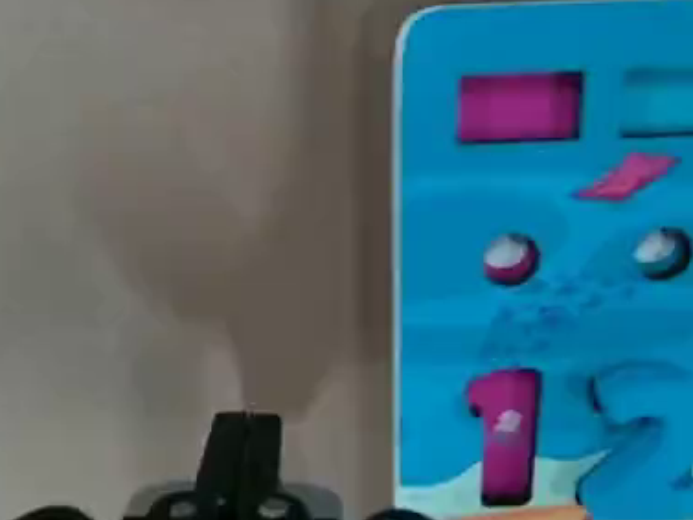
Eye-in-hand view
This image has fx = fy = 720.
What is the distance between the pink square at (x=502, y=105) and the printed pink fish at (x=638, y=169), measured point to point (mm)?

32 mm

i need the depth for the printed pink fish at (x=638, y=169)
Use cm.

14.9 cm

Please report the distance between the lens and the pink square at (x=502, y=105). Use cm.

14.7 cm

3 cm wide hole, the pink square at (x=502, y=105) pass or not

yep

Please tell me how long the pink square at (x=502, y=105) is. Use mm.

25 mm

